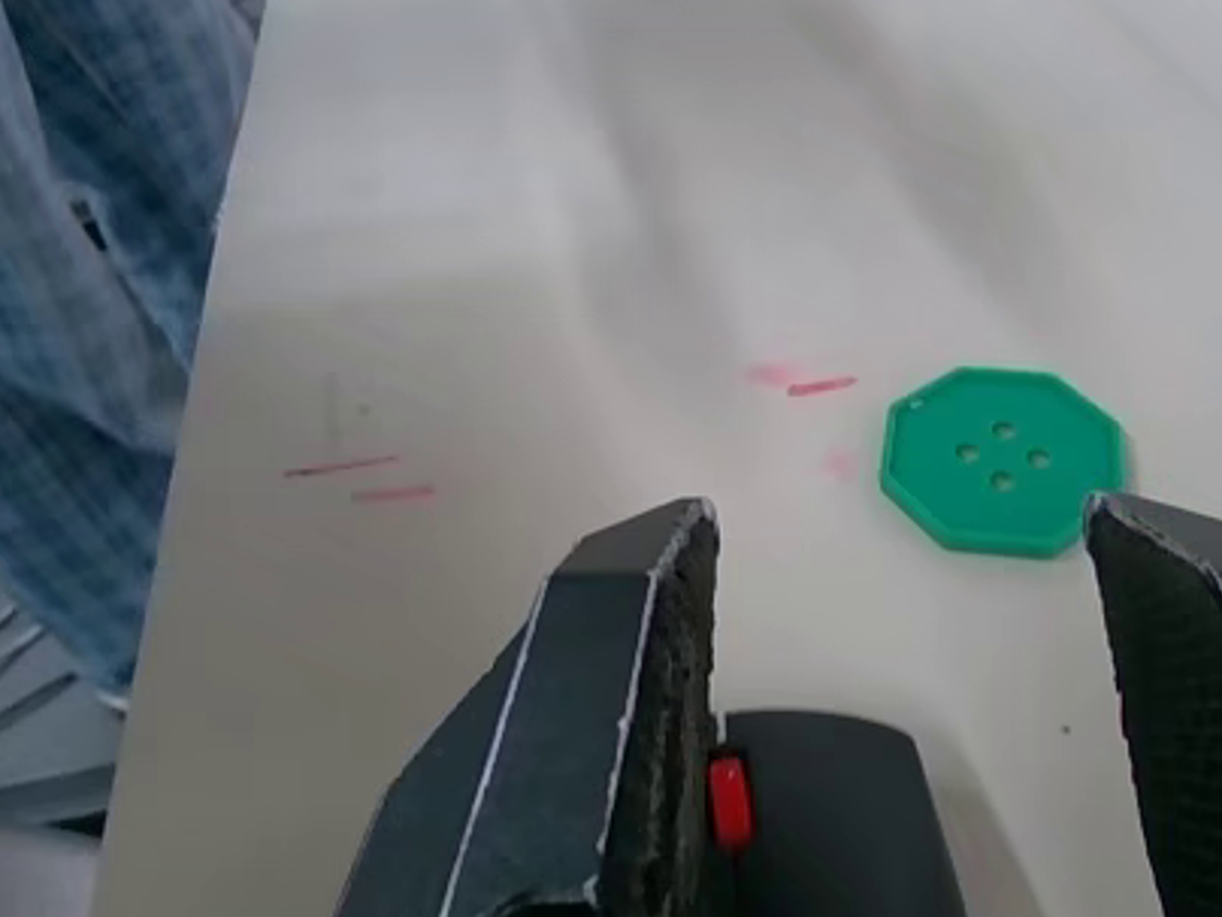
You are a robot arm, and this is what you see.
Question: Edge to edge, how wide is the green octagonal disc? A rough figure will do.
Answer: 2 in

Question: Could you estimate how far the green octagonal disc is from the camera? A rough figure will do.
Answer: 9 in

